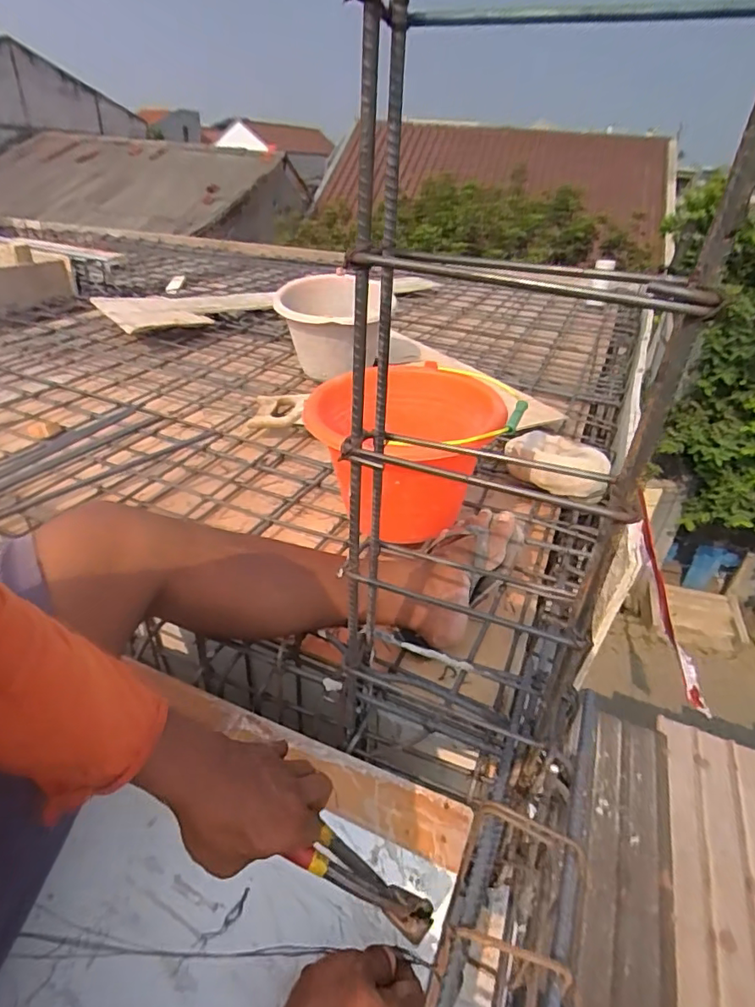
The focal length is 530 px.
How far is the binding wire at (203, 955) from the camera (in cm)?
40.1
